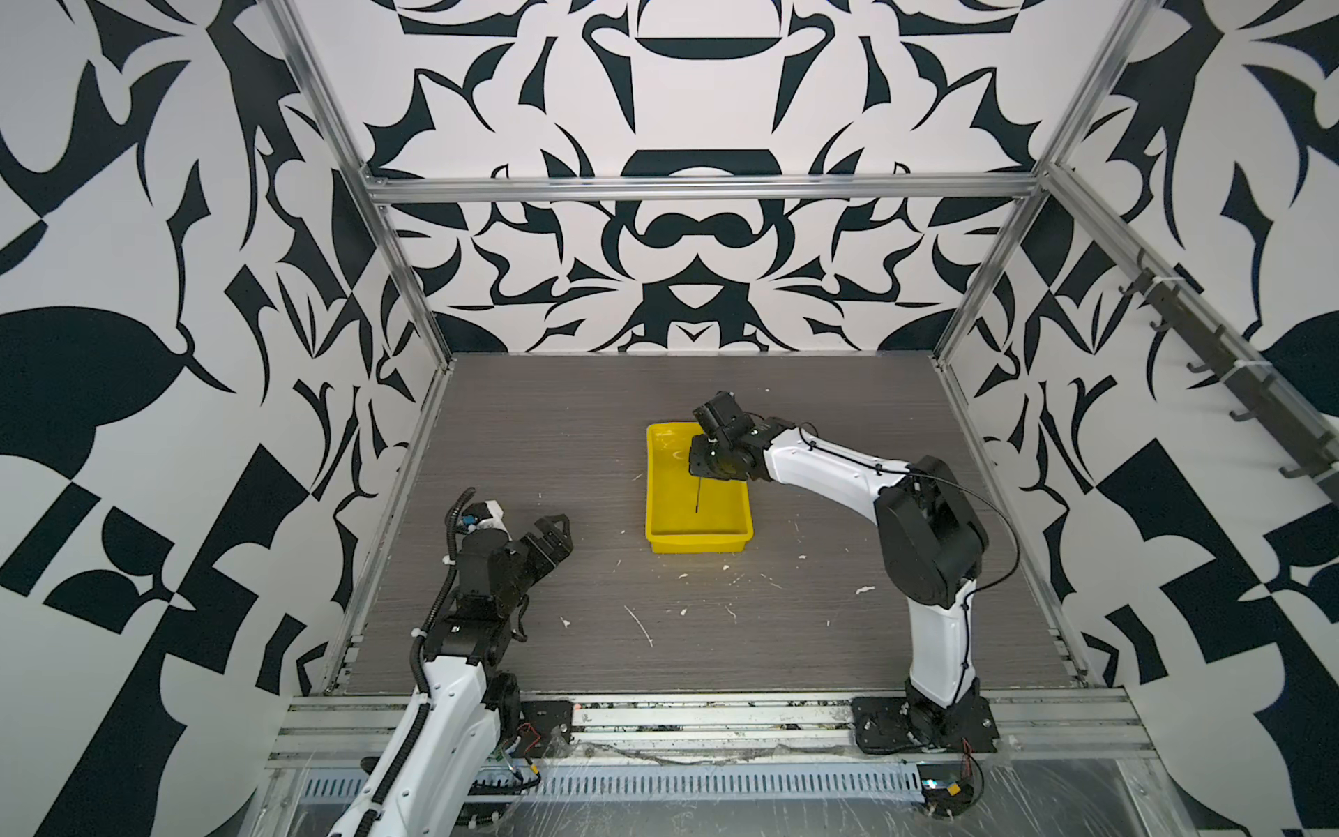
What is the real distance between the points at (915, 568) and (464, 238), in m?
0.97
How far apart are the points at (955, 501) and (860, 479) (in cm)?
9.4
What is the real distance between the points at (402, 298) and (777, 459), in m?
0.89
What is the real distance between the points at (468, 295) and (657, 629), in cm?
79.7
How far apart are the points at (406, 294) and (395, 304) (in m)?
0.03
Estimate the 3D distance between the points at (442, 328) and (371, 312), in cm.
22.5
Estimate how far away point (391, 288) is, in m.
1.08
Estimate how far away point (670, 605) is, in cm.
87.1
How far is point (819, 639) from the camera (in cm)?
84.5
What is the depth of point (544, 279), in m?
1.13
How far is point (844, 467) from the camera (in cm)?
59.6
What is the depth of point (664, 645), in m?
0.83
